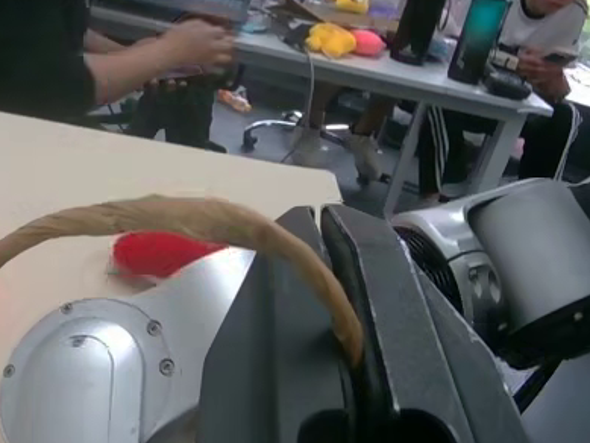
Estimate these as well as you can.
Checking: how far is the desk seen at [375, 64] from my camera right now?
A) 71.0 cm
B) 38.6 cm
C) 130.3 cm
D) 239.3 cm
C
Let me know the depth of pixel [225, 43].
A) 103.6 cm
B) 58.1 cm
A
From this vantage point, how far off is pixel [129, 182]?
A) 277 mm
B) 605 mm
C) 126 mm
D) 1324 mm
B
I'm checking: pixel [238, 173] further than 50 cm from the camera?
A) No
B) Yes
B
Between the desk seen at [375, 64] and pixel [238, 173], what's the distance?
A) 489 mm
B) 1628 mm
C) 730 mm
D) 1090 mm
C
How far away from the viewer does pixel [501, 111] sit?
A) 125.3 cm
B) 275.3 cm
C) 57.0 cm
A
